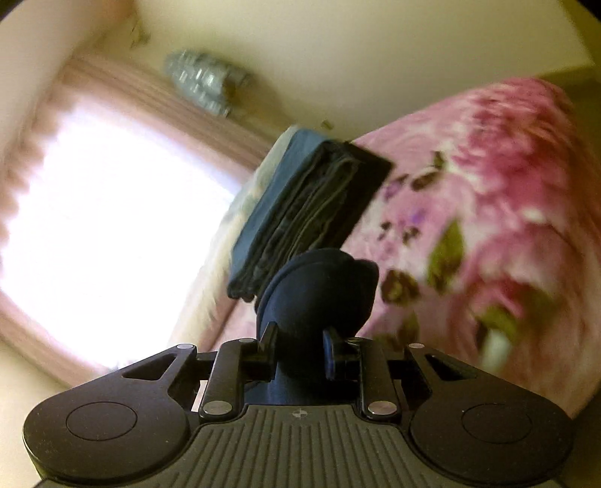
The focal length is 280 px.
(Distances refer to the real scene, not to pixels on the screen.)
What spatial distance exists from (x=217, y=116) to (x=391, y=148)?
1.89m

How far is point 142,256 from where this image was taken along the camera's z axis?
181.3 cm

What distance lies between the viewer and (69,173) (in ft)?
5.00

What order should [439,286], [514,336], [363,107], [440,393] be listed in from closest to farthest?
[440,393] < [514,336] < [439,286] < [363,107]

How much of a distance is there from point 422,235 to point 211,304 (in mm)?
738

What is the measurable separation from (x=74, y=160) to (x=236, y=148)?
4.412ft

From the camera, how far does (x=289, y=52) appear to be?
1.39 meters

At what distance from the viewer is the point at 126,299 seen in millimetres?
1789

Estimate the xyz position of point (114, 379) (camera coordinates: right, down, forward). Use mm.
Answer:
(-52, 34, 60)

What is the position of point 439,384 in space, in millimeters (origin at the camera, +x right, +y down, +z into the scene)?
(39, 35, 64)

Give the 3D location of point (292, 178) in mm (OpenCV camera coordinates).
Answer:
(-9, -125, 410)

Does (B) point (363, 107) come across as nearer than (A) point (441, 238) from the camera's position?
No

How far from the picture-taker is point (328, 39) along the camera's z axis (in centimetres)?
116.8

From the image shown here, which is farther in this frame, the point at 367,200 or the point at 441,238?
the point at 367,200

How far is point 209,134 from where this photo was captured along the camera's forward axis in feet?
6.22

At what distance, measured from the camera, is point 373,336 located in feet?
0.90

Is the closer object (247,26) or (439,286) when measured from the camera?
(439,286)

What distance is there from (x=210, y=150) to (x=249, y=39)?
2.914 feet

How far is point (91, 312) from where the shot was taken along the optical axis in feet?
5.53

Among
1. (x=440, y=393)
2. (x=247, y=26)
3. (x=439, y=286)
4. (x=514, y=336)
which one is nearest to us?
(x=440, y=393)

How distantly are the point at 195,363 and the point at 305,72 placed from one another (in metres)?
1.93

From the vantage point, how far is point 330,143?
38.4cm

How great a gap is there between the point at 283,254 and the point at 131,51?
2542 mm
